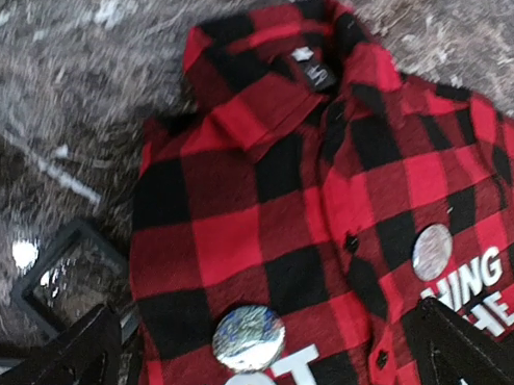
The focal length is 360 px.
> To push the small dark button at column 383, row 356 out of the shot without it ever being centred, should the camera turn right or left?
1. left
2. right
1.
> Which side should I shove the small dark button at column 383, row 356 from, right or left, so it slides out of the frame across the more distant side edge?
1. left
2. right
2.
